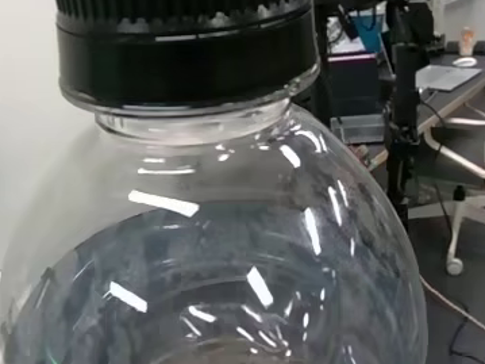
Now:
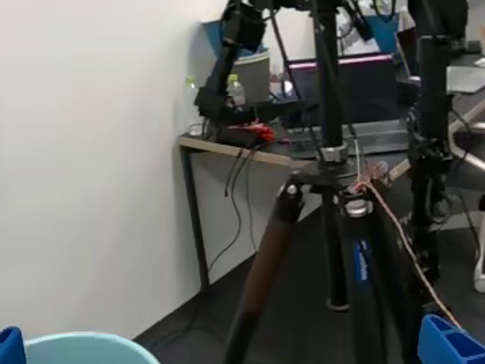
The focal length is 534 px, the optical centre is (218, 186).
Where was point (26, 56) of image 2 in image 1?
[40, 48]
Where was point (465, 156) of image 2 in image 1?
[440, 148]
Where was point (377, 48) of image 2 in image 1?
[362, 46]
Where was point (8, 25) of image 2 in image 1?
[25, 19]
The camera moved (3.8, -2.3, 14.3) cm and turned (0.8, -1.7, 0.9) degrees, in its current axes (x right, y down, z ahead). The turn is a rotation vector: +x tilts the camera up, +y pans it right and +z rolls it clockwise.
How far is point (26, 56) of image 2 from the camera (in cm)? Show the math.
In image 1: (40, 48)
Lens distortion: small
With the camera's turn undone = (40, 48) rotated by (-0.8, 1.7, -0.9) degrees = (56, 60)
Shift in x = 56 - 26 = 30 px
Pixels from centre = 56 - 218 = -162 px
Depth = (focal length · move right - pixels from centre · move ahead) / shift = (534 · 3.8 - (-162) · 14.3) / 30 = (2029.2 - (-2316.6)) / 30 = 4345.8 / 30 = 144.9 cm
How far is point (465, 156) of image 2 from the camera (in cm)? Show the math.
In image 1: (440, 148)
Lens distortion: small
With the camera's turn undone = (440, 148) rotated by (-0.8, 1.7, -0.9) degrees = (458, 151)
Shift in x = 458 - 465 = -7 px, too small to triangulate
Depth ≈ 196.3 cm
